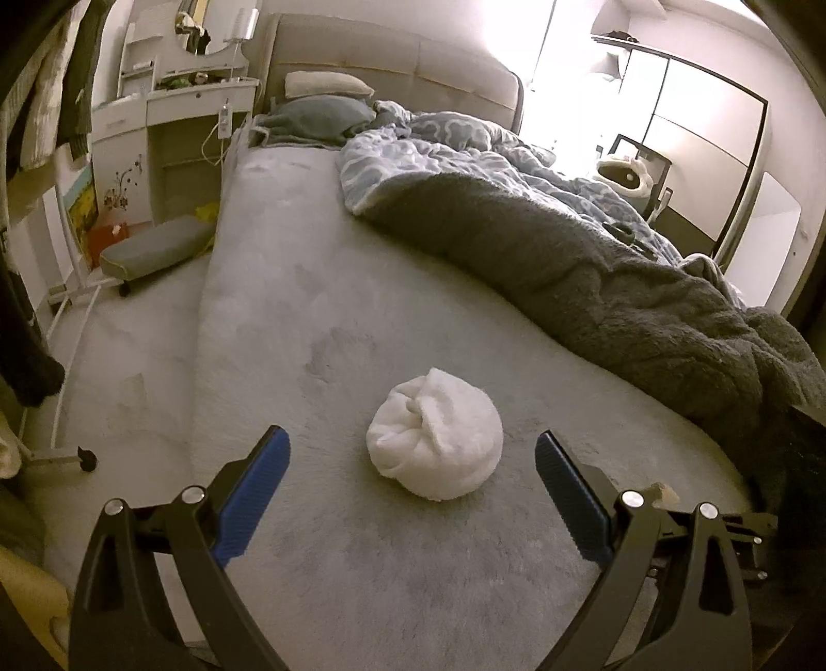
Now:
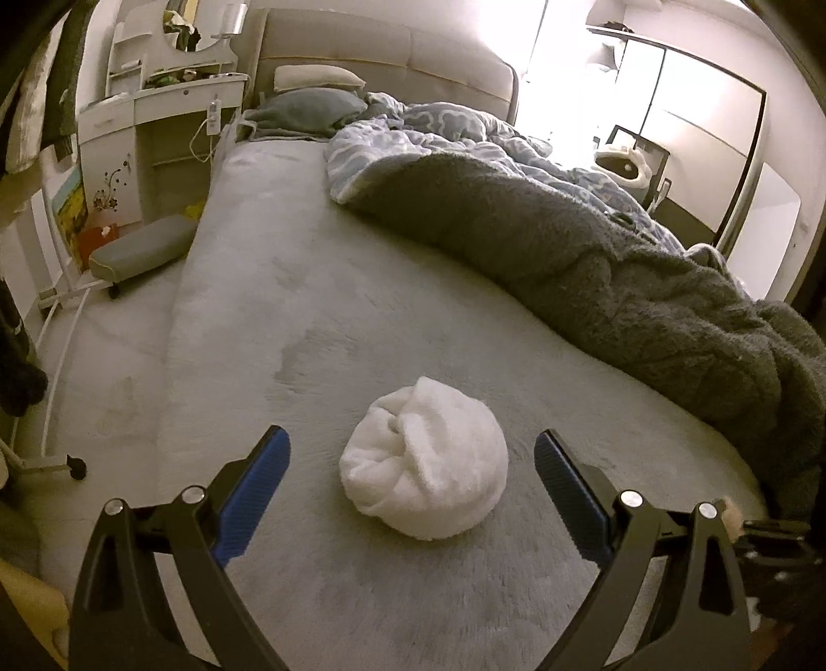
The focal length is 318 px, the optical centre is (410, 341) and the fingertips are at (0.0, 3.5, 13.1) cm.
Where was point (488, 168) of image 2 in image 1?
[491, 187]
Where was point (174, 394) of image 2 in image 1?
[211, 383]
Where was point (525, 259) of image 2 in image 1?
[523, 270]
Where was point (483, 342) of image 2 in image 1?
[484, 343]
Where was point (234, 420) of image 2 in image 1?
[268, 407]
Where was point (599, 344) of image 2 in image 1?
[588, 346]
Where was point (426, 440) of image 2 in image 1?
[437, 415]
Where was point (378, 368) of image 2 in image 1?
[394, 362]
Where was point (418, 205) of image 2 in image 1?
[427, 220]
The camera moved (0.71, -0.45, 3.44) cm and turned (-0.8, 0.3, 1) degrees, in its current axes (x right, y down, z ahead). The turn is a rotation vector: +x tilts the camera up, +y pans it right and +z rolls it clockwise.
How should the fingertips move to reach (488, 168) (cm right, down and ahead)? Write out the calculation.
In image 1: (491, 187)
Lens distortion: too large to triangulate
Estimated depth ≈ 25.9 cm
Right of the camera ≈ 7.3 cm
Down from the camera ≈ -16.2 cm
From the fingertips = (right, down, depth) - fingertips = (7.3, -16.2, 25.9) - (0.0, 3.5, 13.1) = (7.3, -19.7, 12.8) cm
Between the fingers? no
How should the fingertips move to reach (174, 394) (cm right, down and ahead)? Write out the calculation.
In image 1: (211, 383)
Lens distortion: too large to triangulate
Estimated depth ≈ 16.0 cm
Right of the camera ≈ -15.1 cm
Down from the camera ≈ 3.4 cm
From the fingertips = (right, down, depth) - fingertips = (-15.1, 3.4, 16.0) - (0.0, 3.5, 13.1) = (-15.1, -0.1, 2.9) cm
Between the fingers? no
